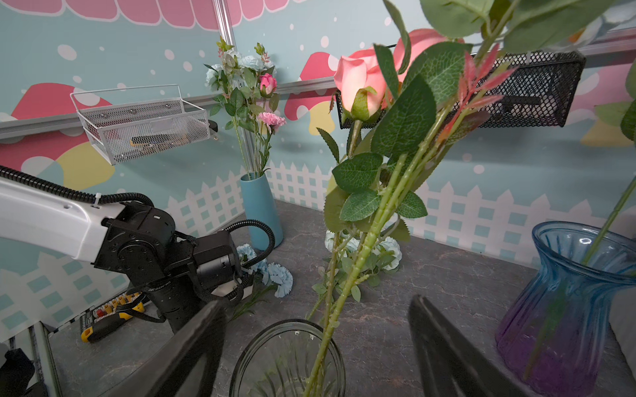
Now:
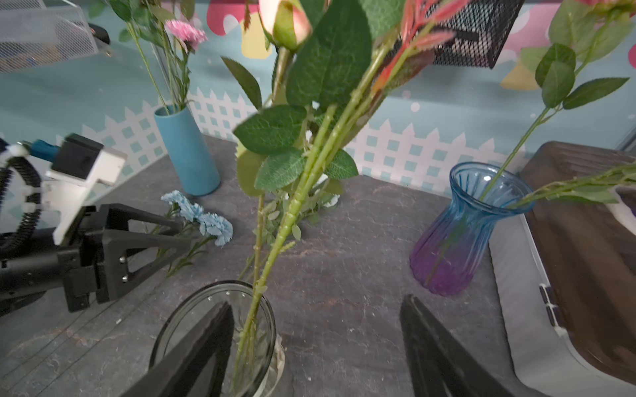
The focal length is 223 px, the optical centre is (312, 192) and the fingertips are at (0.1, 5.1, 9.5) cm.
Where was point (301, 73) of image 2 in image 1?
[383, 130]
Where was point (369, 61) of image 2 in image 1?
[434, 120]
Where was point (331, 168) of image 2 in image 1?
[402, 208]
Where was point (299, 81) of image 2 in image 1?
[381, 135]
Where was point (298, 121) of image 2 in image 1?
[375, 167]
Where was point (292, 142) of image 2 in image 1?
[369, 184]
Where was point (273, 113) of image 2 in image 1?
[359, 159]
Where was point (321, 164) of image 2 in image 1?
[394, 201]
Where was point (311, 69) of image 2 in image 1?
[391, 126]
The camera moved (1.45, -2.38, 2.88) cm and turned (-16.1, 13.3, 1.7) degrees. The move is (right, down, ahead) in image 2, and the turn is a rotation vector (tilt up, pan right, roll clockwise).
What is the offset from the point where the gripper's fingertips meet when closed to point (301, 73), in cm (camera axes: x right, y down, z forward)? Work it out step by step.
Match in image 1: (383, 130)
Lens distortion: small
With the camera's turn undone = (383, 130) rotated by (16.1, -13.3, -1.7) degrees = (331, 58)
Parallax in x = 331 − 301 = 30 px
Pixels from centre = 331 − 312 = 19 px
Depth = (focal length × move right − pixels from centre × move ahead) ÷ parallax = (223 × 1.45 − 19 × 2.88) ÷ 30 = (323.35 − 54.72) ÷ 30 = 268.63 ÷ 30 = 9.0 cm
Right of the camera ≈ -0.5 cm
Down from the camera ≈ -4.4 cm
Offset = (right, down, depth) − fingertips = (-0.5, -4.4, 9.0) − (0.1, 5.1, 9.5) = (-0.6, -9.5, -0.5) cm
Would closing now pinch that exact spot? no
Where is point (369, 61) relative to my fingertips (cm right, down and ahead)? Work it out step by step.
Match in image 1: (434, 120)
Lens distortion: small
With the camera's turn undone = (434, 120) rotated by (16.1, -13.3, -1.7) degrees = (382, 50)
Parallax in x = 382 − 369 = 13 px
Pixels from centre = 382 − 312 = 70 px
Depth = (focal length × move right − pixels from centre × move ahead) ÷ parallax = (223 × 1.45 − 70 × 2.88) ÷ 13 = (323.35 − 201.6) ÷ 13 = 121.75 ÷ 13 = 9.4 cm
Right of the camera ≈ 2.4 cm
Down from the camera ≈ -5.1 cm
Offset = (right, down, depth) − fingertips = (2.4, -5.1, 9.4) − (0.1, 5.1, 9.5) = (2.3, -10.2, -0.1) cm
Would closing now pinch that exact spot? no
